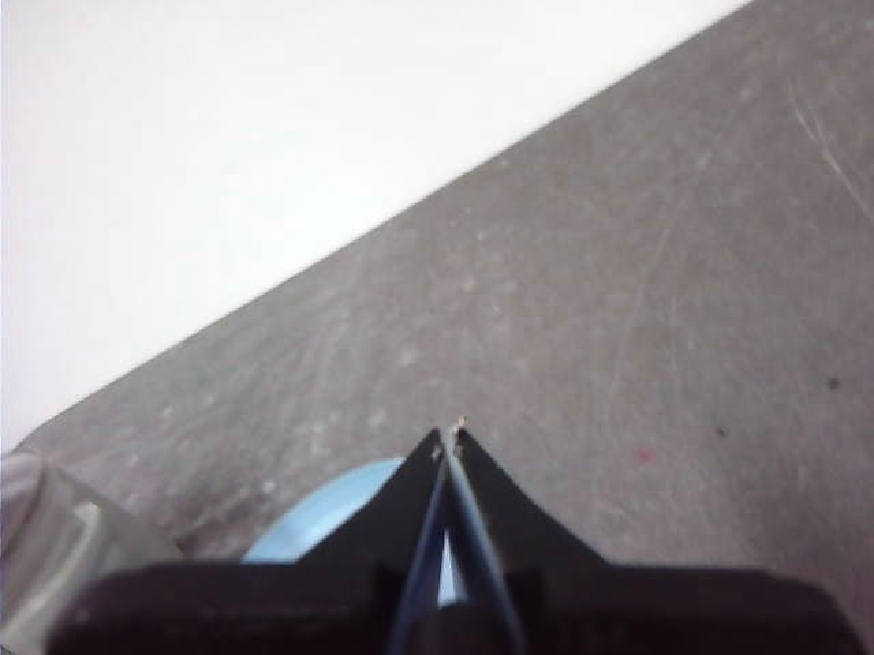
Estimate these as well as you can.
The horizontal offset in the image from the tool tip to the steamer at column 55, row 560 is 19.5cm left.
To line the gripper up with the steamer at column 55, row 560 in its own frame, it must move 14.7cm down.
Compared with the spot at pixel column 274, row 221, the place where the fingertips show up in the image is lower.
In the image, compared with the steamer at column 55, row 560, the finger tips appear higher.
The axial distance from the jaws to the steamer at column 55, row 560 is 12.8cm.
